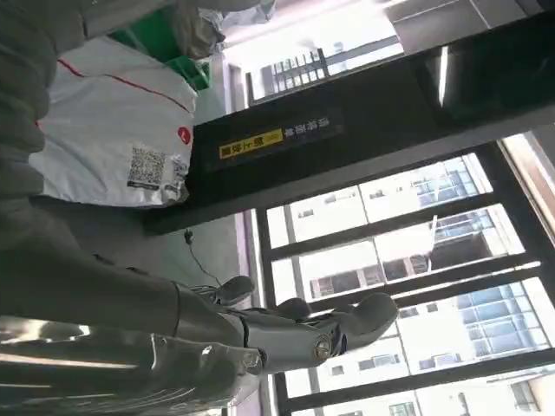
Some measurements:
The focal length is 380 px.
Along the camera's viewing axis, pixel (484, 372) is 100.4 in out.
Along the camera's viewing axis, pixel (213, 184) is 20.3 in out.
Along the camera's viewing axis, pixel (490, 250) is 116.6 in out.
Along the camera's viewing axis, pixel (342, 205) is 144.0 in out.
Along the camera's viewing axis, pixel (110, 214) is 18.0 in out.
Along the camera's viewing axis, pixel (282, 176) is 19.3 in out.
